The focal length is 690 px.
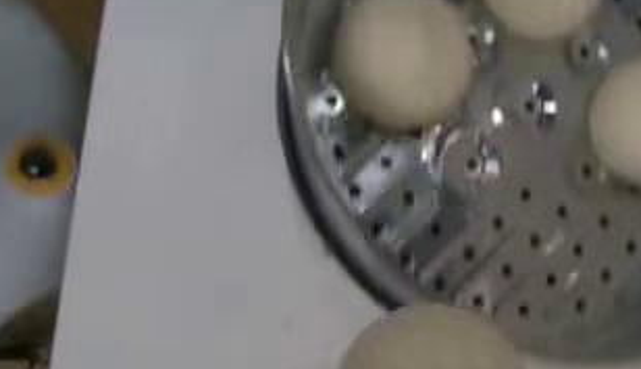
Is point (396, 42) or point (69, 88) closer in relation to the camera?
point (396, 42)

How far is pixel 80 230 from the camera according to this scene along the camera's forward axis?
1.701ft

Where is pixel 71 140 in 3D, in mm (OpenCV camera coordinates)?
(-356, -59, 1071)

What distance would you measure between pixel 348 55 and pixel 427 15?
46mm

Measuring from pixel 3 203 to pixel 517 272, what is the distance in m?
0.840

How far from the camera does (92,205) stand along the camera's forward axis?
0.523 m

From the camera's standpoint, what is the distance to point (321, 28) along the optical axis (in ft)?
1.300

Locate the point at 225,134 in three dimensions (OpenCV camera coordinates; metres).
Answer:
(-0.069, -0.036, 0.542)

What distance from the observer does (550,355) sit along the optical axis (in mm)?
317

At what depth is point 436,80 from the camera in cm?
36.6

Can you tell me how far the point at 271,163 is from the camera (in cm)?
54.1

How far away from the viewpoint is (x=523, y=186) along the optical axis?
392 millimetres

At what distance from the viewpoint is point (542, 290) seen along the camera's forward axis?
37.8 cm

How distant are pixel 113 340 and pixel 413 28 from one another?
30.8 centimetres

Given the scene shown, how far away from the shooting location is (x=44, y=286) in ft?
3.364

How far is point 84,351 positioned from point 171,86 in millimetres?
203

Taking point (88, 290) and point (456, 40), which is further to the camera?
point (88, 290)

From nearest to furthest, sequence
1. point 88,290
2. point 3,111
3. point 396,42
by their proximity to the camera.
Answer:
1. point 396,42
2. point 88,290
3. point 3,111

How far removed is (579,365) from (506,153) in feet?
0.446

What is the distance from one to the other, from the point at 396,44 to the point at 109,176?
263 mm

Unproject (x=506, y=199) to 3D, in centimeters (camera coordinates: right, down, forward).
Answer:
(10.8, 0.8, 39.0)

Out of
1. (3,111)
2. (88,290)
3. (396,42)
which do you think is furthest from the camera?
(3,111)
